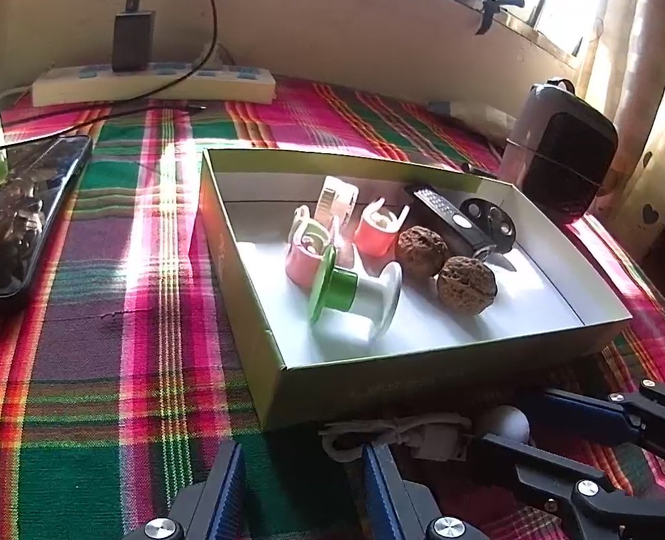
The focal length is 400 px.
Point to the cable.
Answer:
[438,441]

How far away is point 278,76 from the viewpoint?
512 millimetres

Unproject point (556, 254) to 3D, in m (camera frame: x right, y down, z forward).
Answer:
(0.168, -0.018, 0.272)

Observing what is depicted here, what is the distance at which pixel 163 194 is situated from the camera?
22.2 cm

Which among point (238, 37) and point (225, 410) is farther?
point (238, 37)

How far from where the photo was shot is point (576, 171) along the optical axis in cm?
34.3

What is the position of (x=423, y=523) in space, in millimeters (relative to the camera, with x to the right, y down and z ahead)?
(21, 54, 74)

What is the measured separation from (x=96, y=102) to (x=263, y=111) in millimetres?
170

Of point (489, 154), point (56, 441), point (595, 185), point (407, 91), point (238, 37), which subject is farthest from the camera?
point (407, 91)

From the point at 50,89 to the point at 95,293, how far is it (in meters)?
0.31

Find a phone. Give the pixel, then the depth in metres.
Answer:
[2,224], 0.159 metres

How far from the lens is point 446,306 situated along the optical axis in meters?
0.21

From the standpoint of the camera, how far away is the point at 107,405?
119mm

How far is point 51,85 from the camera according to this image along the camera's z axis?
1.004 ft

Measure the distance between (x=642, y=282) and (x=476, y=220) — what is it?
0.30m

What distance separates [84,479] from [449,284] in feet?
0.60

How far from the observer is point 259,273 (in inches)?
7.39

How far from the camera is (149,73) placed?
349 mm

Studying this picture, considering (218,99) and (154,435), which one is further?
(218,99)
